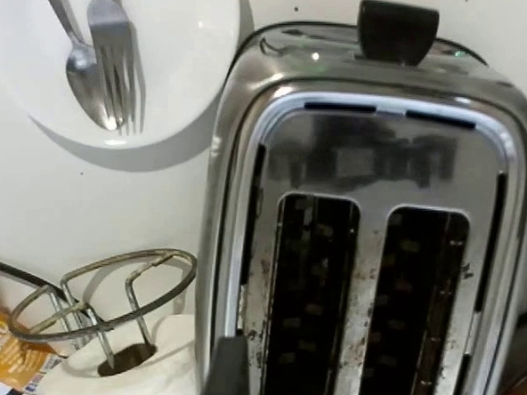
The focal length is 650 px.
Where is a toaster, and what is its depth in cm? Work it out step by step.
Position in the image: (377, 149)
Edge pixels: (205, 222), (519, 277)
Span in the image = √((519 − 205)² + (277 − 222)²) = 319 px
Actual span ≈ 14.5 cm
Depth = focal length × actual span ÷ span in the image = 650 × 14.5 ÷ 319 = 29.5 cm
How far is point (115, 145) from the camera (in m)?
0.441
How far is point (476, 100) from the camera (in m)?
0.265
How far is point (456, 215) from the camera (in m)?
0.292
